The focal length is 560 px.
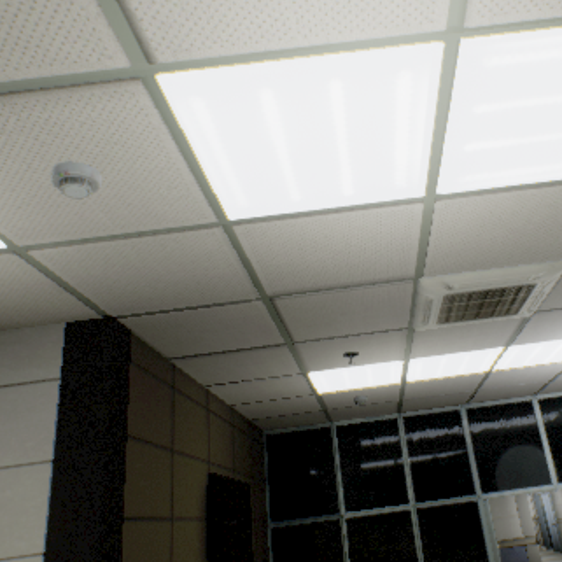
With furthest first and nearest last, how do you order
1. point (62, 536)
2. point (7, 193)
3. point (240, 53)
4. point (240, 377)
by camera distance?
point (240, 377)
point (62, 536)
point (7, 193)
point (240, 53)

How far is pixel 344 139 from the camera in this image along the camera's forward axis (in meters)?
2.21

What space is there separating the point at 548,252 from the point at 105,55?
2.71 meters

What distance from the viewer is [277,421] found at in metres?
7.69

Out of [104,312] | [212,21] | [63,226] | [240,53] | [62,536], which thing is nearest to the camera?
[212,21]

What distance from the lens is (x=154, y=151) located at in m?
2.25

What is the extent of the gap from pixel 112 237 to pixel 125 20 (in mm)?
1335

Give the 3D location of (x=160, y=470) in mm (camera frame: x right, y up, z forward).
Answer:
(-848, -1388, 4319)

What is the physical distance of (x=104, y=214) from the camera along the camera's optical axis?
266 cm

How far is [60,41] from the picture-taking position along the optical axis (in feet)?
5.78

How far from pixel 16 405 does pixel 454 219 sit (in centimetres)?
283

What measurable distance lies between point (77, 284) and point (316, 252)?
1330 mm

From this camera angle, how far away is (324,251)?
10.2 ft

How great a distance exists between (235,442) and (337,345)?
2505 mm

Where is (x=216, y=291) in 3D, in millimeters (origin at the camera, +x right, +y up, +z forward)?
(-367, -62, 3526)

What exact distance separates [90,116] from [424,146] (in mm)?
1264

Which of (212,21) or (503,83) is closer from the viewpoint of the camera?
(212,21)

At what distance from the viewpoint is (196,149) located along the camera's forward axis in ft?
7.37

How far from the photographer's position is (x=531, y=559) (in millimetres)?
12033

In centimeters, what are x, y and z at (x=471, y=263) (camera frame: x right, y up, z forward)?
(121, 11, 337)

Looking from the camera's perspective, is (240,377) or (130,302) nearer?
(130,302)

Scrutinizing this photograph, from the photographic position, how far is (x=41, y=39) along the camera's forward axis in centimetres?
176

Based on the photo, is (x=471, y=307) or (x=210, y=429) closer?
(x=471, y=307)
